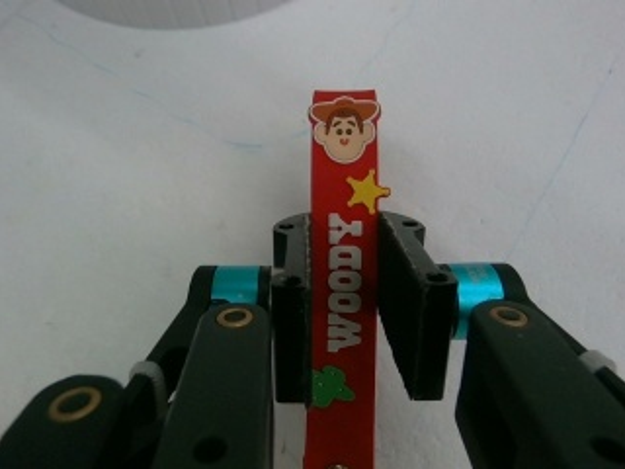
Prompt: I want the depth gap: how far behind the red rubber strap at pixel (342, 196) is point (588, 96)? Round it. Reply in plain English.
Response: Depth difference is 0.05 meters.

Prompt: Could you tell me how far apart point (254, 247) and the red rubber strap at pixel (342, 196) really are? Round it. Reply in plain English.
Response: Just about 0.04 meters.

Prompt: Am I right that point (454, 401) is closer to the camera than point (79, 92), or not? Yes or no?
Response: yes

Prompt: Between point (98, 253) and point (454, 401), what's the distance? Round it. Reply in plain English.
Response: That's roughly 0.12 meters.

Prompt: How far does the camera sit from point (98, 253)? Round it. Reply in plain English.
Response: 0.13 meters or so.

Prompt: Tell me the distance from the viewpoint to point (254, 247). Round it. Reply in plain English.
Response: 0.13 meters from the camera.

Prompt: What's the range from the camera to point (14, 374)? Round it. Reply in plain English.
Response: It's about 0.12 meters away.

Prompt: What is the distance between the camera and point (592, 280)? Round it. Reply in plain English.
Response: Roughly 0.13 meters.

